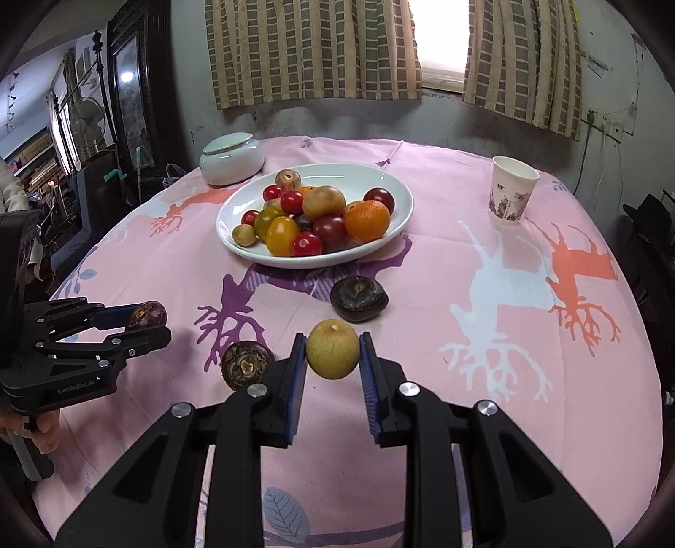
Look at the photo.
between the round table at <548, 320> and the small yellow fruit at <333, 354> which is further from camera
Looks like the round table.
